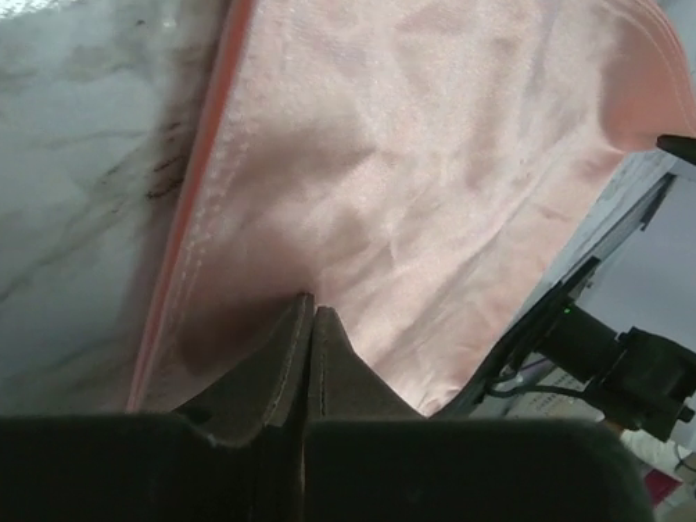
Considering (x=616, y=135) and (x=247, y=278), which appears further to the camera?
(x=616, y=135)

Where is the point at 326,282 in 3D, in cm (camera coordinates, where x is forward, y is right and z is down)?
(14.8, -0.6, 0.6)

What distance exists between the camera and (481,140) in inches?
6.76

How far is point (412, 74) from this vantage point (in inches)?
4.90

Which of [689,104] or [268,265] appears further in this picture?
[689,104]

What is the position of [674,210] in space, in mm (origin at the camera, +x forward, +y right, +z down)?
(720, 433, -67)

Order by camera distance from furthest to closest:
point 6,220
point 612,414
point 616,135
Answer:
point 612,414 > point 616,135 > point 6,220

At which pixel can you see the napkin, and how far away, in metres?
(447, 117), 0.147 metres

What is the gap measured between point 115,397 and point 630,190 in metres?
0.524

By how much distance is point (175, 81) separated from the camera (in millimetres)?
79

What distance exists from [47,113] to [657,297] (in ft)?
2.881

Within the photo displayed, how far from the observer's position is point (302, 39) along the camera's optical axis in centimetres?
9.2

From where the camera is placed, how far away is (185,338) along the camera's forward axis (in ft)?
0.378

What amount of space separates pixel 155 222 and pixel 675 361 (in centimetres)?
52.4

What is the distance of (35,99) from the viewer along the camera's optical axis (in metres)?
0.066

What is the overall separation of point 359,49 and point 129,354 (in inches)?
2.99

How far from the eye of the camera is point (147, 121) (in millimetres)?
80

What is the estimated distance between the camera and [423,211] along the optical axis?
0.171 m
